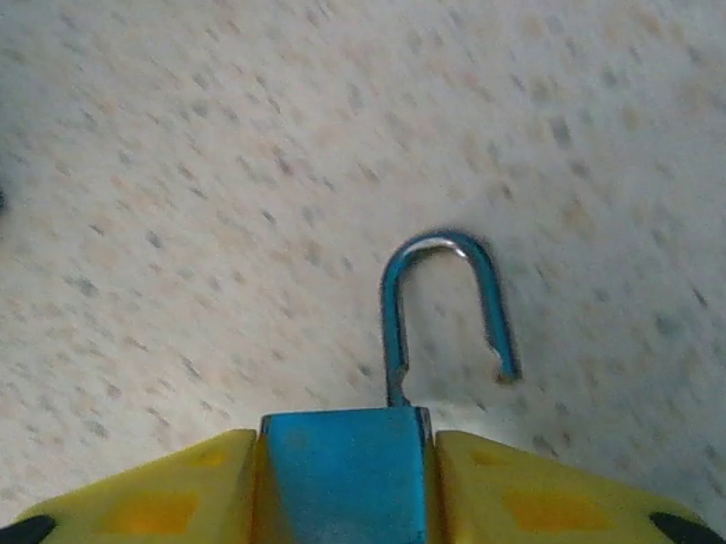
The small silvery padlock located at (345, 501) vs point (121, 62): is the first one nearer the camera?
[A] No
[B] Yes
B
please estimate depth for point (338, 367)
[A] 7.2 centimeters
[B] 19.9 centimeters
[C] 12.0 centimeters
C
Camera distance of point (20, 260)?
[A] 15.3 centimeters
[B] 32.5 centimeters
A
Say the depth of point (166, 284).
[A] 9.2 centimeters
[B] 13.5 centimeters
B
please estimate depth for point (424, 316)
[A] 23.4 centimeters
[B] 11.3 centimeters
B
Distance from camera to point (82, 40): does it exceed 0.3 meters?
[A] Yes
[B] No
B
